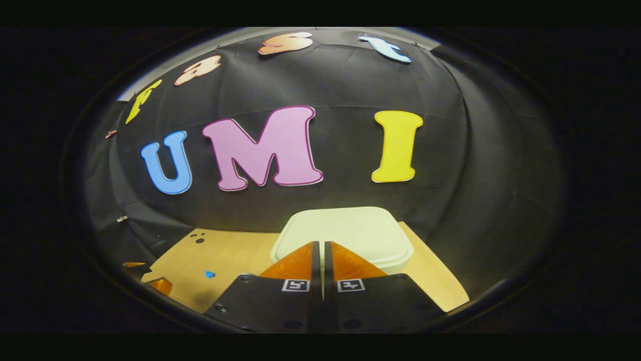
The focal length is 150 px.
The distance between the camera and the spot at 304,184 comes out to 486 mm.
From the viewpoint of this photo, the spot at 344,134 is 400 mm away.
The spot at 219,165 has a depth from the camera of 423 mm.
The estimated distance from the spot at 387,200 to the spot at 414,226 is 277 mm.
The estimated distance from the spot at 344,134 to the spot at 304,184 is 217 mm.
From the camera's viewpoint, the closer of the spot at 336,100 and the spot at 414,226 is the spot at 336,100.
